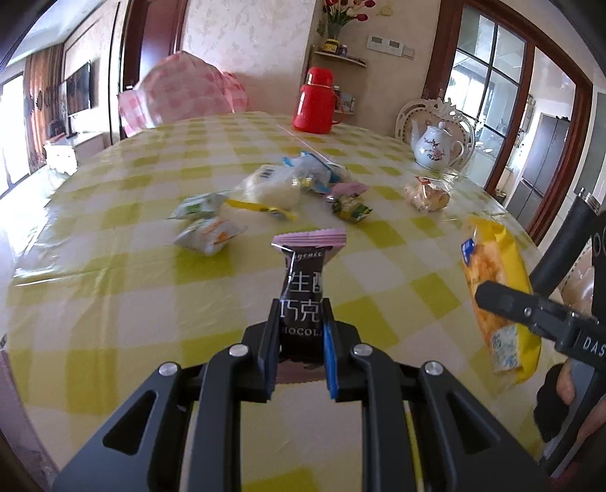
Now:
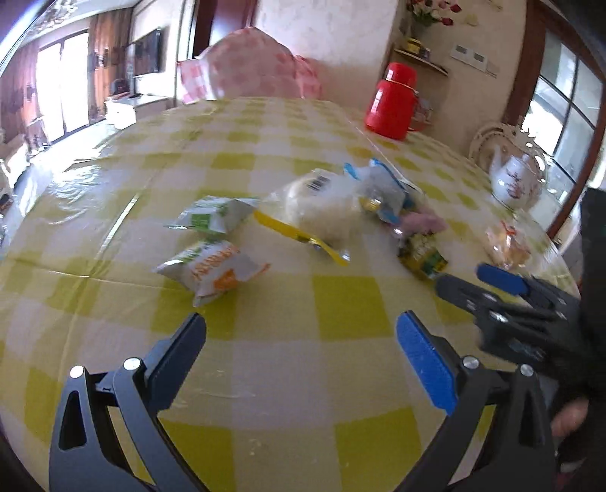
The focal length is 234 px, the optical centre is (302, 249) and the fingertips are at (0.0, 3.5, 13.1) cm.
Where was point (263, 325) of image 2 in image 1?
[251, 263]
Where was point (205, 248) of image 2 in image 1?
[204, 221]
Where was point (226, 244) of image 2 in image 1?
[217, 218]
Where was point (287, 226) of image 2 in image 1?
[252, 203]
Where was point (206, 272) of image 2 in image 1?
[211, 231]
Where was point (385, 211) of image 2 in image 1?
[317, 185]
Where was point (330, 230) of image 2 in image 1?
[282, 200]
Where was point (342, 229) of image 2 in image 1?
[289, 198]
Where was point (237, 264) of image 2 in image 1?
[227, 227]
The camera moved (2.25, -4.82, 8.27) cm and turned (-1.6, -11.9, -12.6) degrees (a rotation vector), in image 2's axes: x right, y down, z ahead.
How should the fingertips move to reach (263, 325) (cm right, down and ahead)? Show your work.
In image 1: (251, 263)
Lens distortion: small
Corrected for the turn = (251, 263) rotated by (1.6, 11.9, 12.6) degrees = (299, 250)
Parallax in y = 250 − 325 = -75 px
Pixels from centre = 250 − 249 = 1 px
Depth = (focal length × move down − pixels from centre × move ahead) ÷ parallax = (234 × (-4.82) − 1 × 8.27) ÷ (-75) = (-1127.88 − 8.27) ÷ (-75) = -1136.15 ÷ (-75) = 15.1 cm
Right of the camera ≈ -2.7 cm
Down from the camera ≈ 5.2 cm
Offset = (right, down, depth) − fingertips = (-2.7, 5.2, 15.1) − (0.0, 3.5, 13.1) = (-2.7, 1.7, 2.0) cm
Would the fingertips close on that exact spot? no
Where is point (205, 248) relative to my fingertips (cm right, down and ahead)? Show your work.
In image 1: (204, 221)
Lens distortion: small
Corrected for the turn = (204, 221) rotated by (1.6, 11.9, 12.6) degrees = (265, 202)
Parallax in x = 265 − 205 = 60 px
Pixels from centre = 265 − 302 = -37 px
Depth = (focal length × move right − pixels from centre × move ahead) ÷ parallax = (234 × 2.25 − (-37) × 8.27) ÷ 60 = (526.5 − (-305.99)) ÷ 60 = 832.49 ÷ 60 = 13.9 cm
Right of the camera ≈ -6.1 cm
Down from the camera ≈ 0.0 cm
Offset = (right, down, depth) − fingertips = (-6.1, 0.0, 13.9) − (0.0, 3.5, 13.1) = (-6.1, -3.5, 0.8) cm
Would the fingertips close on that exact spot? no
